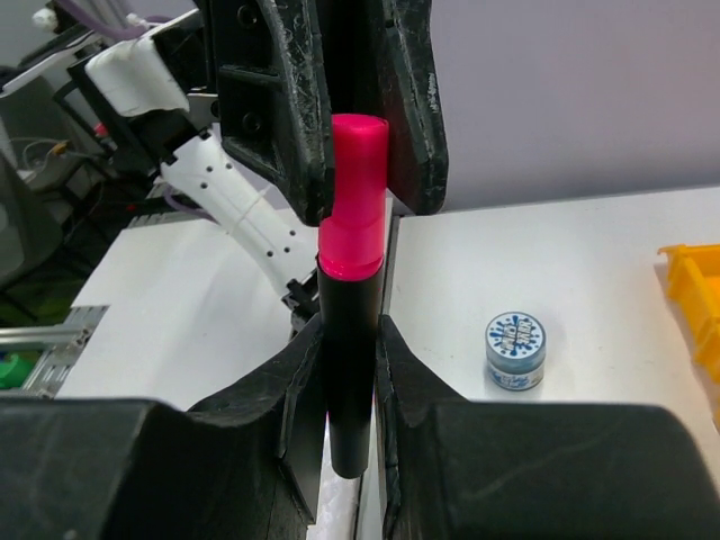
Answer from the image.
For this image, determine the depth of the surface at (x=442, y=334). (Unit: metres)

It's 0.586 metres away.

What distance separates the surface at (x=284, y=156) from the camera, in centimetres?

Maybe 10.5 centimetres.

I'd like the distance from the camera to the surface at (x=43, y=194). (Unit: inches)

Close to 87.0 inches.

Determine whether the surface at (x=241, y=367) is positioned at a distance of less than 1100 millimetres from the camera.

yes

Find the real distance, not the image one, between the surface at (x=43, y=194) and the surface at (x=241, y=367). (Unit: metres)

roughly 2.220 metres

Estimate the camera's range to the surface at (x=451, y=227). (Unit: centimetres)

It's about 71.5 centimetres away.

